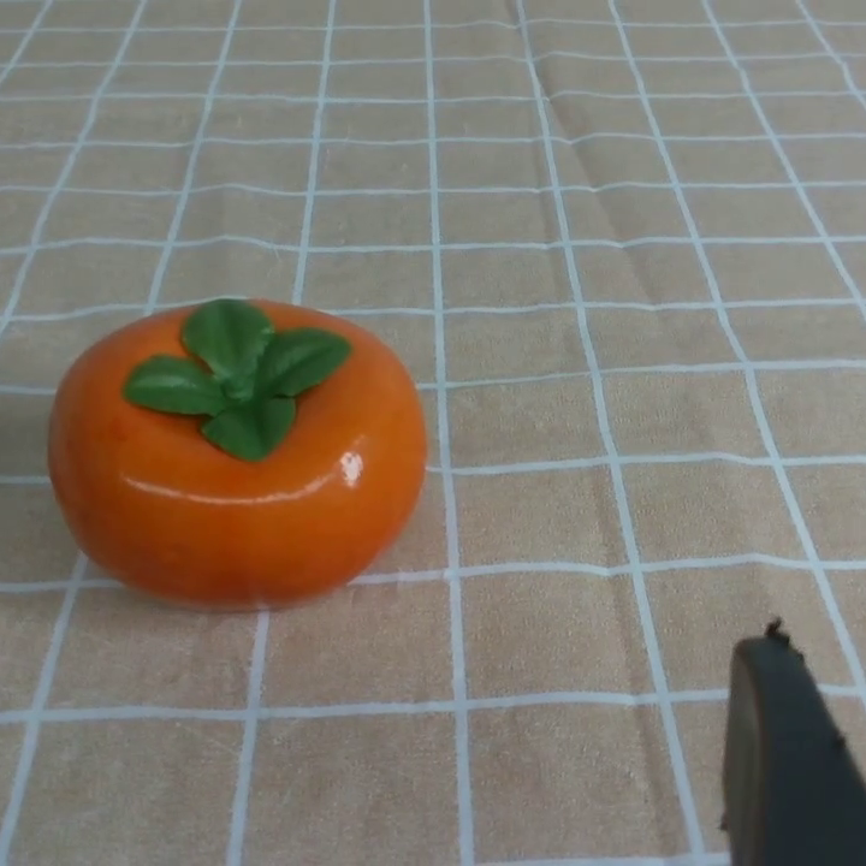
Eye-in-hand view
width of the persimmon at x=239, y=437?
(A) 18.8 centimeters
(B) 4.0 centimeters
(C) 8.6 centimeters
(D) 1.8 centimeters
(C)

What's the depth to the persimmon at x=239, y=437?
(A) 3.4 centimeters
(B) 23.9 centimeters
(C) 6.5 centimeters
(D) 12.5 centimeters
(B)

